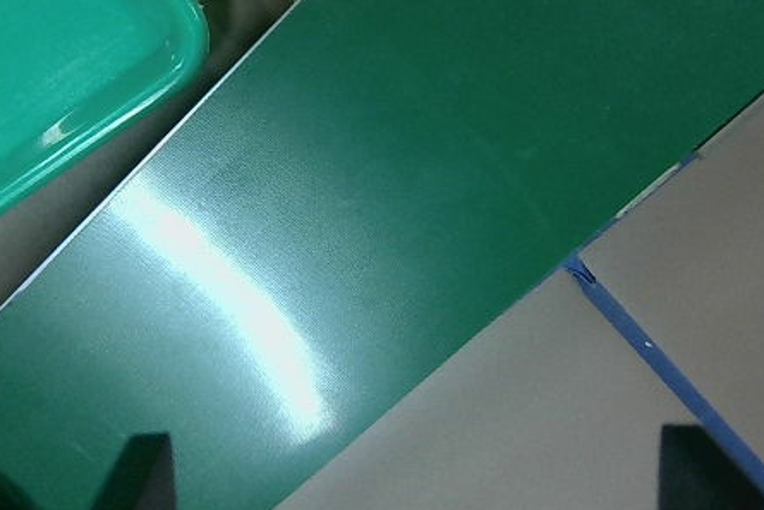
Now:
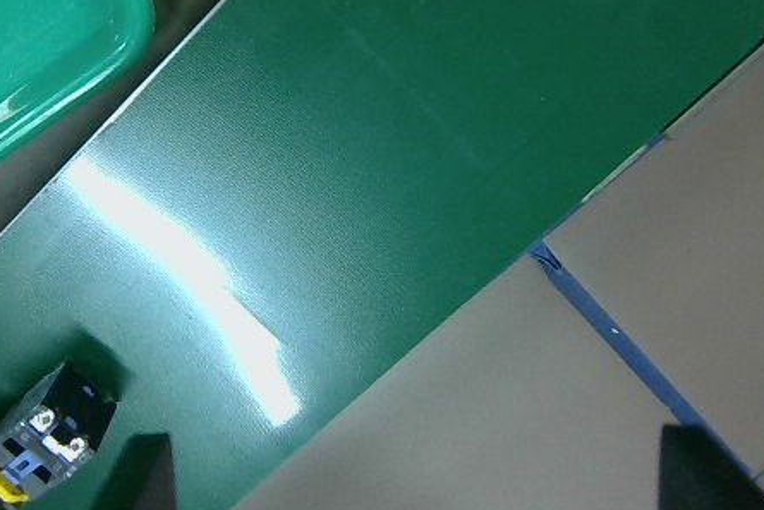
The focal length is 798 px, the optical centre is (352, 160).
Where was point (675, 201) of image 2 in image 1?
[707, 218]
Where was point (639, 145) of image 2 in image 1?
[672, 163]
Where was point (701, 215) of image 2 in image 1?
[733, 232]
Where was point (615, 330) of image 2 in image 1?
[648, 344]
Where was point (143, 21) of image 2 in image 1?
[198, 42]
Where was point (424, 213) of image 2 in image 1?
[464, 227]
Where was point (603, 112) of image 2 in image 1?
[637, 131]
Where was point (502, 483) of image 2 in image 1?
[535, 492]
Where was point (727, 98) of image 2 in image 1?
[758, 118]
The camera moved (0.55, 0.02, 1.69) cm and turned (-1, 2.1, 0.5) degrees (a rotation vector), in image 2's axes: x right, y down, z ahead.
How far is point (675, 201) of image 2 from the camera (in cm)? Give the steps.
In image 1: (707, 218)
Lens distortion: small
Without the rotation = (707, 218) rotated by (1, -2.1, -0.5) degrees = (673, 200)
Parallax in x = 673 - 675 = -2 px, too small to triangulate
Depth ≈ 38.1 cm
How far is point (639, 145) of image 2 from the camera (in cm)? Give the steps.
In image 1: (672, 163)
Lens distortion: small
Without the rotation = (672, 163) rotated by (1, -2.1, -0.5) degrees = (639, 146)
Parallax in y = 146 - 145 = 1 px, too small to triangulate
Depth ≈ 29.8 cm
